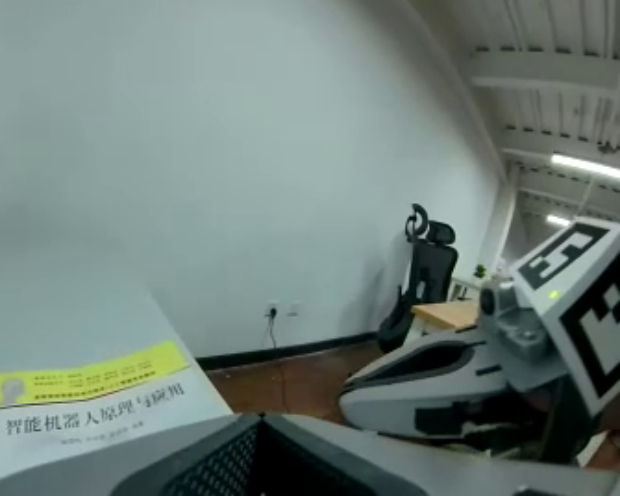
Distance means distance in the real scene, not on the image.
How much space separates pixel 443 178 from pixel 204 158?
2.293 m

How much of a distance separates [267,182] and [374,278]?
1.273 meters

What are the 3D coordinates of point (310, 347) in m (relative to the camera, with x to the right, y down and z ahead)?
(0.012, 0.706, 1.923)

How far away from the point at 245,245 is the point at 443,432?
4.260ft

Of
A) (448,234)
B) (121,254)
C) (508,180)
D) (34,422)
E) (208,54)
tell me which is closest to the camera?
(34,422)

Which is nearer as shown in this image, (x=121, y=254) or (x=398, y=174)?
(x=121, y=254)

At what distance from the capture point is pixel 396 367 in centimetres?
18.8

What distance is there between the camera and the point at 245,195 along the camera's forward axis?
4.251 ft

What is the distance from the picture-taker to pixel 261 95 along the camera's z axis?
1.219 metres

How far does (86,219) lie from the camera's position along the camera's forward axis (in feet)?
2.713

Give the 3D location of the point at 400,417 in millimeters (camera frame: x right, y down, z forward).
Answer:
(57, 98, 147)

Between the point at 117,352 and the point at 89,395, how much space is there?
3.09 inches

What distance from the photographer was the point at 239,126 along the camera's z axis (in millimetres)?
1189

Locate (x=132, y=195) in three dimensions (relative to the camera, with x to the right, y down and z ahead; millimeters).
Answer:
(-671, -221, 937)

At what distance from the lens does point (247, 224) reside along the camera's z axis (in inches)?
52.92

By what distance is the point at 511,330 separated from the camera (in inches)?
5.95

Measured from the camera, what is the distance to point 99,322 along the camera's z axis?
11.45 inches

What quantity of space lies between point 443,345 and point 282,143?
1332 millimetres

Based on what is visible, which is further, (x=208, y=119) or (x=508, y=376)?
(x=208, y=119)

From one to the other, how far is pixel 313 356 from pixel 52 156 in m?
1.907

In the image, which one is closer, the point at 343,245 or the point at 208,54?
the point at 208,54

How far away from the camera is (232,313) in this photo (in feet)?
4.634

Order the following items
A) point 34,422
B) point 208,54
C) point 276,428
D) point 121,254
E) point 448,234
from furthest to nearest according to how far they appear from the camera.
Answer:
point 448,234
point 208,54
point 121,254
point 34,422
point 276,428
